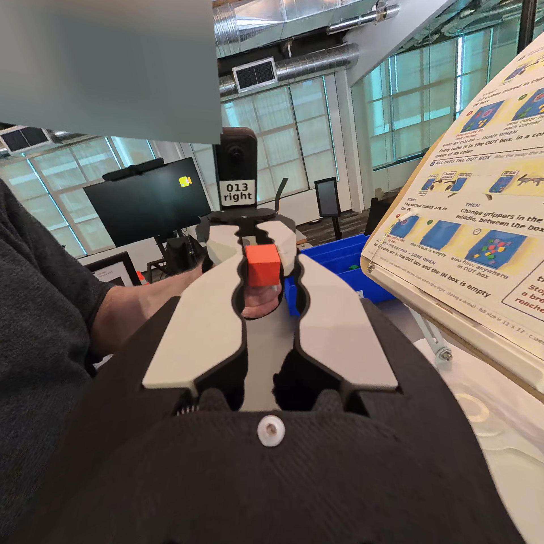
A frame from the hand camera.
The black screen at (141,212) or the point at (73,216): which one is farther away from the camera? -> the point at (73,216)
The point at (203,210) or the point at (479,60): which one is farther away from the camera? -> the point at (479,60)
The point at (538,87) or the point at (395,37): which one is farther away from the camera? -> the point at (395,37)
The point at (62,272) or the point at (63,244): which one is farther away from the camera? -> the point at (63,244)
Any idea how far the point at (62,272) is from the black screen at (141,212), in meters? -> 3.74 m
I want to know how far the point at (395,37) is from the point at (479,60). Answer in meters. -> 2.75 m
